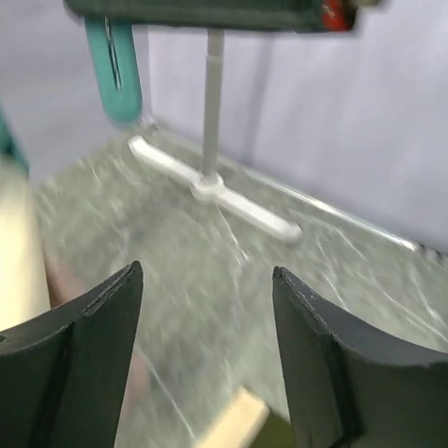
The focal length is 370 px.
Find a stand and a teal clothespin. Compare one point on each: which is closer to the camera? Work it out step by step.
Stand: at (209, 189), depth ≈ 65.3 cm
Teal clothespin: at (111, 38), depth ≈ 12.4 cm
Depths: 12.4 < 65.3
Answer: teal clothespin
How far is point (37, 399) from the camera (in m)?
0.066
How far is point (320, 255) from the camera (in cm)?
60.9
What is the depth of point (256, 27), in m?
0.115
